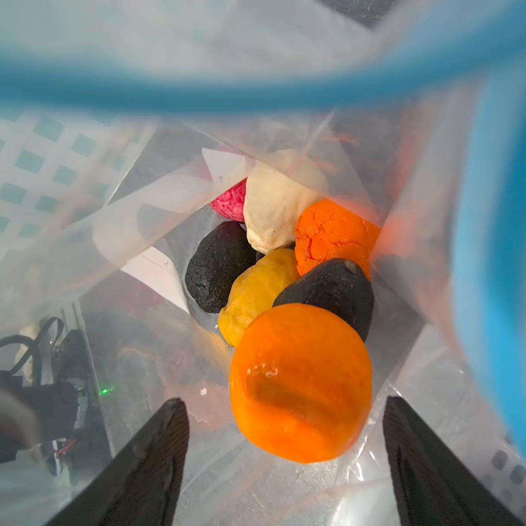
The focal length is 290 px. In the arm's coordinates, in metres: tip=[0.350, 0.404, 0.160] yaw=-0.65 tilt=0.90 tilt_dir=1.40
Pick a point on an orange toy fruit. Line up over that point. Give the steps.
Orange toy fruit: at (302, 362)
Going straight down, the gripper lands at: (303, 411)
Error right in the picture ≈ -0.001 m
Error up in the picture ≈ 0.016 m
Picture right, in the arm's axes = (cos(yaw), sin(yaw)) = (cos(-0.65), sin(-0.65)) = (0.796, -0.605)
Picture up, in the arm's axes = (-sin(yaw), cos(yaw)) = (0.605, 0.796)
Move = error right × picture right + error up × picture up = -0.001 × (0.796, -0.605) + 0.016 × (0.605, 0.796) = (0.009, 0.013) m
Goal = tip + move = (0.350, 0.404) + (0.009, 0.013) = (0.359, 0.417) m
Distance to move = √(0.009² + 0.013²) = 0.016 m
Lined up to begin with (within 0.02 m)? 0.016 < 0.02, so yes
